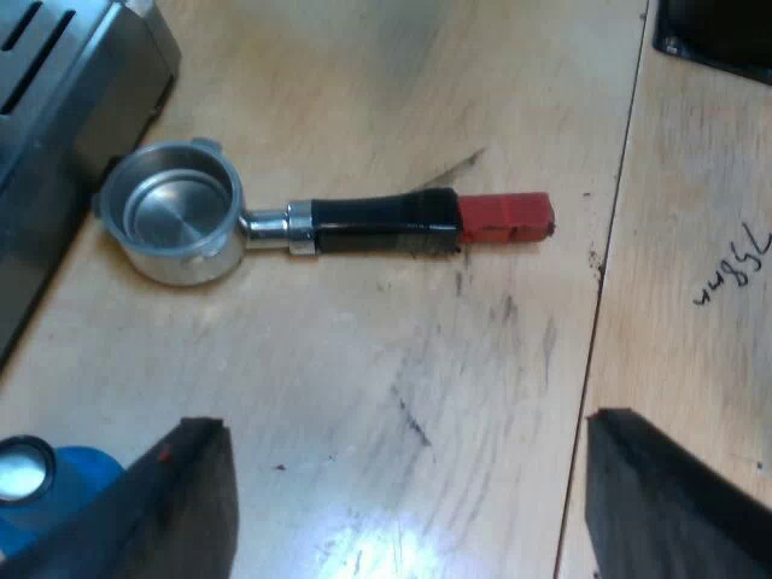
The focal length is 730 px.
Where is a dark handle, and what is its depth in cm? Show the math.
Pixel: (419, 222)
Edges: (313, 220), (461, 220)
Apparent size = 461 − 313 = 148 px
Physical size ≈ 7.0 cm
Depth = focal length × physical size ÷ apparent size = 730 × 7.0 ÷ 148 = 34.5 cm
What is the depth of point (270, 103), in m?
0.402
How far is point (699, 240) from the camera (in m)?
0.391
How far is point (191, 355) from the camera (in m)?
0.329
